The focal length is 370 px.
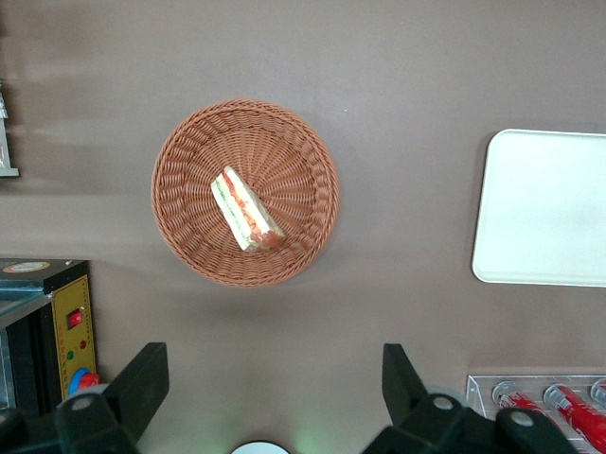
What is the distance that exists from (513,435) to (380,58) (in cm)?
60.3

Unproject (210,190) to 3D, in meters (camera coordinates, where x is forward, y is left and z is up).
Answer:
(0.608, 0.157, 0.069)

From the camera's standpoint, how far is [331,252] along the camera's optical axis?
647mm

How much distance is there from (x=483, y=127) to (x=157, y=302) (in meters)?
0.642

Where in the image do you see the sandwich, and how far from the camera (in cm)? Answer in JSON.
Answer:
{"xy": [247, 211], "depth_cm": 53.2}

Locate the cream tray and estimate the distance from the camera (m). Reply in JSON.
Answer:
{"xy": [544, 209], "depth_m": 0.637}

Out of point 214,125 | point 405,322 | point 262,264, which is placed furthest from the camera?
point 405,322

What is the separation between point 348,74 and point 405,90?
97mm

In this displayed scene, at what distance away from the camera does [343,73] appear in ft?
1.944

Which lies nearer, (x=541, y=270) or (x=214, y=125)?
(x=214, y=125)

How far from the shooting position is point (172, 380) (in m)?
0.688

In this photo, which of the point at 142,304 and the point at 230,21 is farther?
the point at 142,304

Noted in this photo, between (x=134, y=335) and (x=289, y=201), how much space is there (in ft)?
1.236

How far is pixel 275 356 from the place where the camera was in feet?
2.236

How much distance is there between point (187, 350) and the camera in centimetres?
67.7

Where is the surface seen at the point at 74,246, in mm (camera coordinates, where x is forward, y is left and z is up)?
(638, 404, -25)

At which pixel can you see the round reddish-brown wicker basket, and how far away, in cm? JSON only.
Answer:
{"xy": [190, 142], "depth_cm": 57.5}

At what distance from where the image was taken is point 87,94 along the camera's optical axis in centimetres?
59.2

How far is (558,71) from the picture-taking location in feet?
1.958

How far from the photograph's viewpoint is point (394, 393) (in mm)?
128
